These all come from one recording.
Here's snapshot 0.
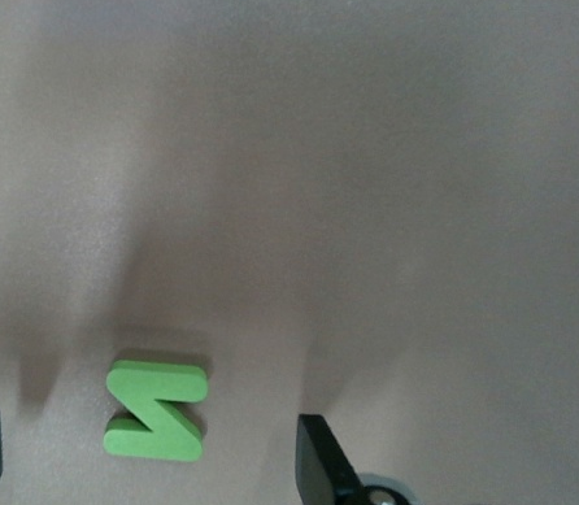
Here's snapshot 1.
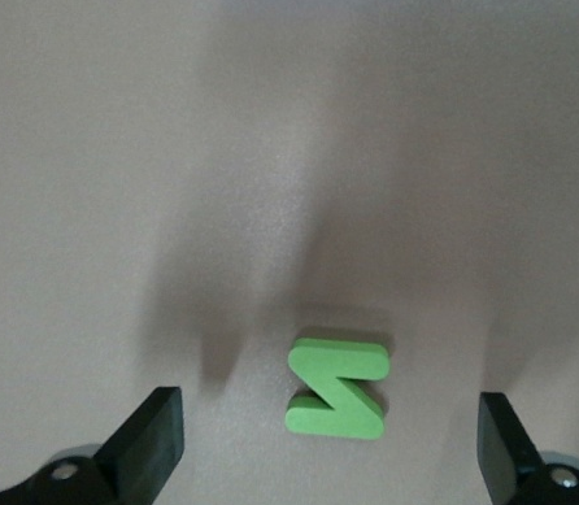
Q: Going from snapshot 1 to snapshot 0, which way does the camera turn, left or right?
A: Right
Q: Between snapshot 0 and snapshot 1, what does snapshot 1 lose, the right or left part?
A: Right
